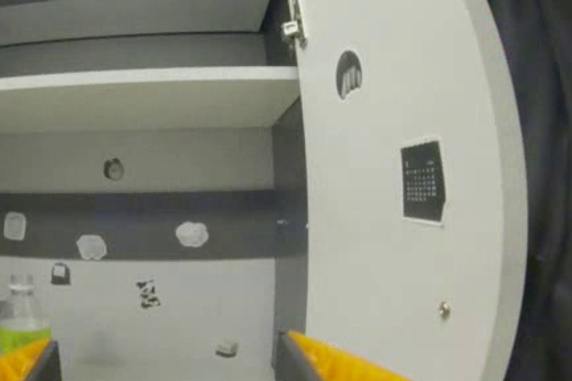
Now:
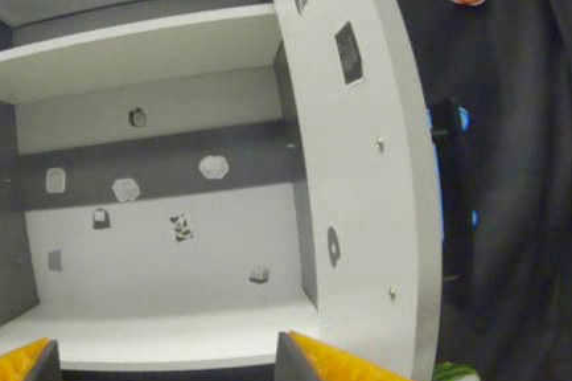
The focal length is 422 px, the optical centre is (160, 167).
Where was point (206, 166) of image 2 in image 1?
[184, 232]
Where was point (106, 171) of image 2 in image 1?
[72, 224]
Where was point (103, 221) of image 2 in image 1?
[63, 277]
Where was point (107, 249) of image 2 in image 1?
[64, 307]
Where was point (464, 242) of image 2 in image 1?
hidden
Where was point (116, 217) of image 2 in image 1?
[78, 274]
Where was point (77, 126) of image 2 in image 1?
[45, 168]
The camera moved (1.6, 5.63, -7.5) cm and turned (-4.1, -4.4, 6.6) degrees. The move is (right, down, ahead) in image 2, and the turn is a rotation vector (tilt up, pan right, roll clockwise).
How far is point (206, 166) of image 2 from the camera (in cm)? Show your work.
Match in image 1: (184, 232)
Lens distortion: too large to triangulate
Estimated depth ≈ 71.3 cm
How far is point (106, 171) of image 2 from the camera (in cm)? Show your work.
Match in image 1: (72, 224)
Lens distortion: too large to triangulate
Estimated depth ≈ 74.1 cm
